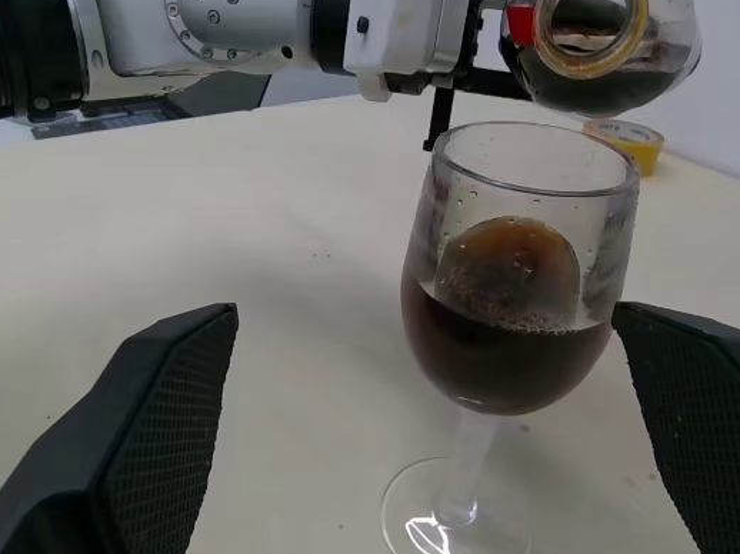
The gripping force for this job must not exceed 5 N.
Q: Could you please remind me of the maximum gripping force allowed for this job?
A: The maximum gripping force allowed is 5 N.
Q: I need the actual distance from pixel (187, 354) to the drink @ (503, 340), not the on-screen one. (in centimeters) Answer in a sentence.
A: It comes to 11.2 centimeters.
Q: Report the depth value at the drink @ (503, 340). (in centimeters) Tell me briefly.
A: Roughly 16.9 centimeters.
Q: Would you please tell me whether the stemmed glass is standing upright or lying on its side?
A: The stemmed glass is standing upright.
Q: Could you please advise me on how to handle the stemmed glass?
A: Grip it gently and keep it upright, moving it slowly so that it neither breaks nor spills.
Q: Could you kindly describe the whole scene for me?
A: A stemmed glass partly filled with dark brown liquid stands on a white table between two black gripper fingers. Behind it, a white and silver robot arm reaches in from the left, near a clear glass vessel that also holds dark liquid. A roll of yellow tape sits on the table in the background.
Q: the depth at pixel (512, 249)? (in centimeters) Tell me briefly.
A: Estimated at 16.0 centimeters.
